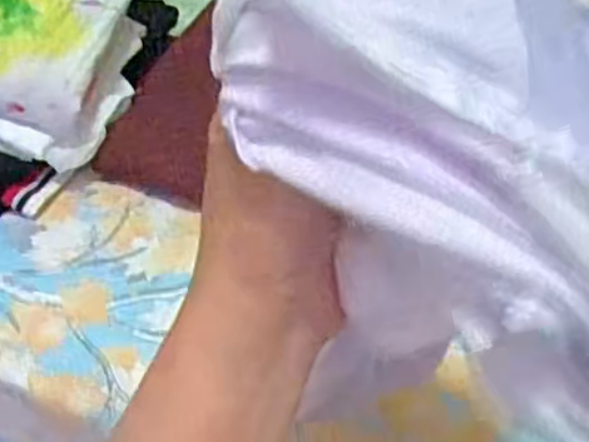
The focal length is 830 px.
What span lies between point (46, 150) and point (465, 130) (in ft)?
1.487

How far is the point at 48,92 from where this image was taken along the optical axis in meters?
0.605

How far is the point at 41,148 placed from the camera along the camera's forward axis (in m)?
0.617

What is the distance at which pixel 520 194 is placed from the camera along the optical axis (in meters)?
0.238

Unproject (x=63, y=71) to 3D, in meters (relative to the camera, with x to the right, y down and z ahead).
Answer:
(-0.168, -0.106, 0.605)

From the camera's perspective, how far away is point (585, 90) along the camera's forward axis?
0.738 meters

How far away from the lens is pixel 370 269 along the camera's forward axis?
271 mm

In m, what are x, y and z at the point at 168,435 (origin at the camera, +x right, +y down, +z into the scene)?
(-0.041, 0.069, 0.259)

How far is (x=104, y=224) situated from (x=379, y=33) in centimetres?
42.4

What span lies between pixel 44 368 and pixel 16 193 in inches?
6.01

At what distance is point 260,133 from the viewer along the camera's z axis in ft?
0.807

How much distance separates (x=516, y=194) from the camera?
237 millimetres

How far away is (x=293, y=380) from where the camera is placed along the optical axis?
0.935ft

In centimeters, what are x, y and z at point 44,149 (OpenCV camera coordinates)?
(-18.7, -5.3, 61.8)

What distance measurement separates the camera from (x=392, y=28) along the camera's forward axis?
234mm
